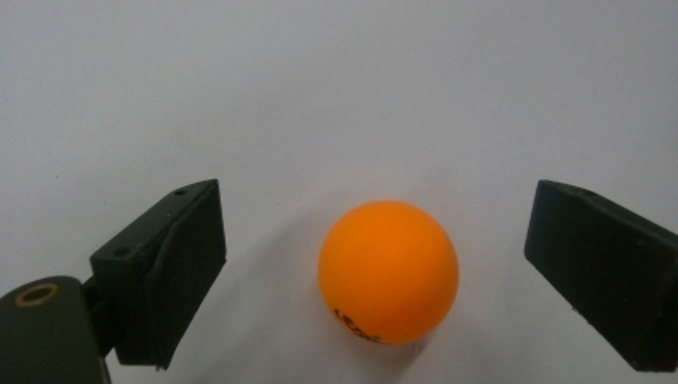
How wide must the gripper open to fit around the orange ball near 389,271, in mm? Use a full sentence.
The breadth of the orange ball near 389,271 is about 38 millimetres.
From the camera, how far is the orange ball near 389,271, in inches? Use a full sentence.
From the viewpoint of this photo, the orange ball near 389,271 is 3 inches away.
